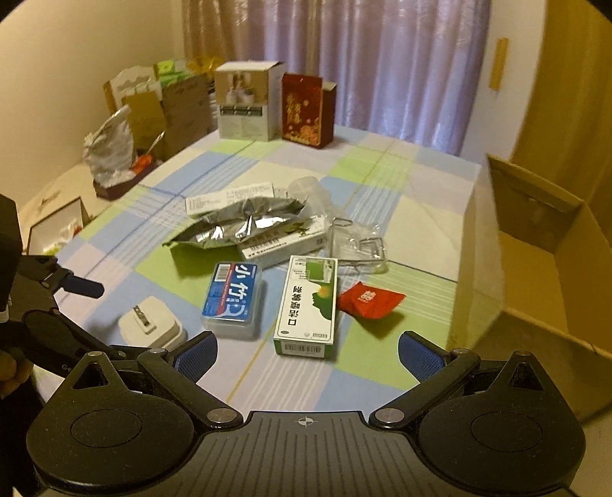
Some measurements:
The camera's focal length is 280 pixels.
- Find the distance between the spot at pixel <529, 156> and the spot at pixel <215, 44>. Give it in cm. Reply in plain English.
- About 181.2 cm apart.
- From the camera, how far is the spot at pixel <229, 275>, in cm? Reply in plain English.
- It's about 30.5 cm away.
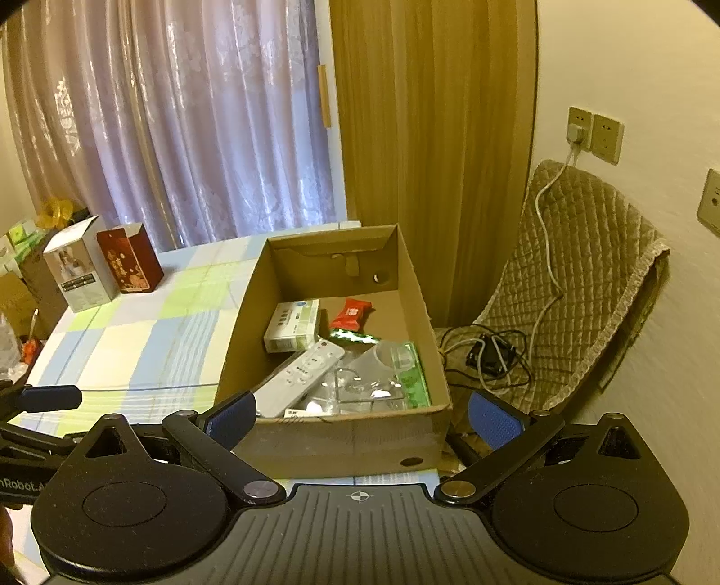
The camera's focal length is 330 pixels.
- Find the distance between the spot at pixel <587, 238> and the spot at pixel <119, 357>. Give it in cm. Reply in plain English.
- About 91.9 cm apart.
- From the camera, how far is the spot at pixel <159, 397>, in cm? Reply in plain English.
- It's about 44.3 cm away.
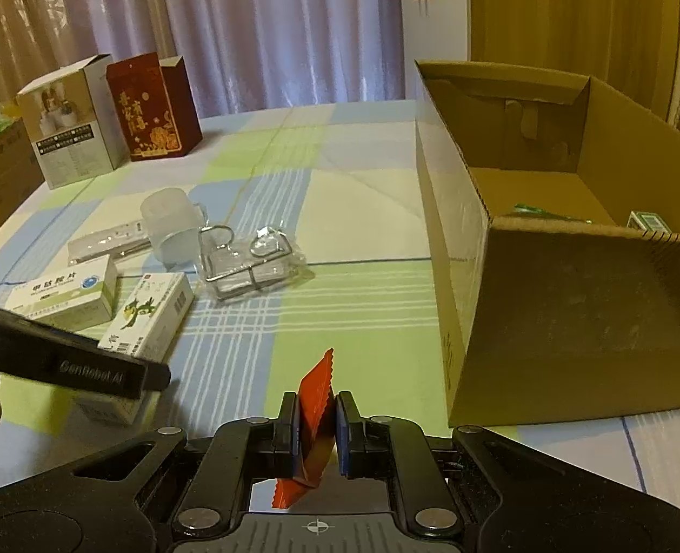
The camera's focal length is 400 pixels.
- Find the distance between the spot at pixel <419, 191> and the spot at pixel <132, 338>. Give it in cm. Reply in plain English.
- About 30.7 cm apart.
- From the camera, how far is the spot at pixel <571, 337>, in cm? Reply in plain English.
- It's about 15.4 cm away.
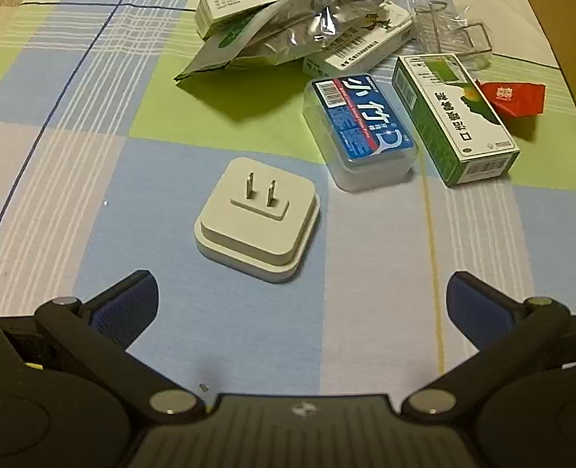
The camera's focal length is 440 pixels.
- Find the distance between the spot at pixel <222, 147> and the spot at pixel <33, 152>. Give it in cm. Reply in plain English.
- About 14.5 cm apart.
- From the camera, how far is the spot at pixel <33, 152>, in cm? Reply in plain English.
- It's about 28.8 cm away.
